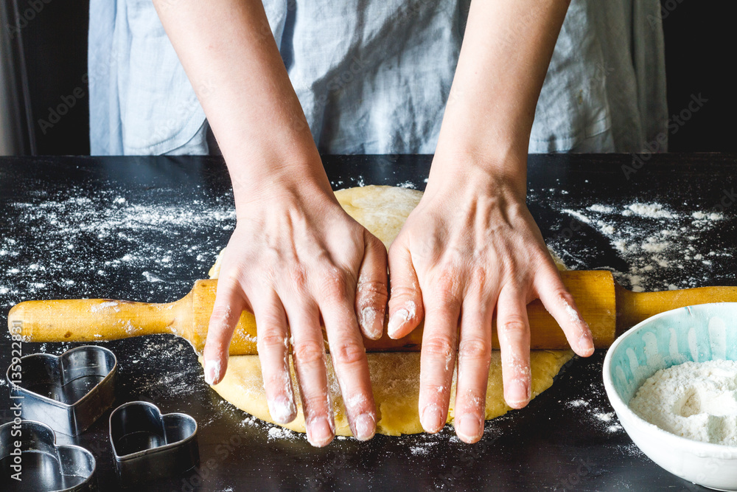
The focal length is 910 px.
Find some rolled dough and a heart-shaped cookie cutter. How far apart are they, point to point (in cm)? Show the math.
Rolled dough: pixel (382, 366), depth: about 56.7 cm
Heart-shaped cookie cutter: pixel (65, 386), depth: about 58.7 cm
Offset across the image: about 20.5 cm
Depth offset = 58.7 - 56.7 = 2.0 cm
Straight-line distance = sqrt(offset across the image^2 + depth offset^2) = sqrt(20.5^2 + 2.0^2) = 20.6 cm
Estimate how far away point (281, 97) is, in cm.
61.8
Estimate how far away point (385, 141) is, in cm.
86.7
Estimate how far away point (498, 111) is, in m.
0.621
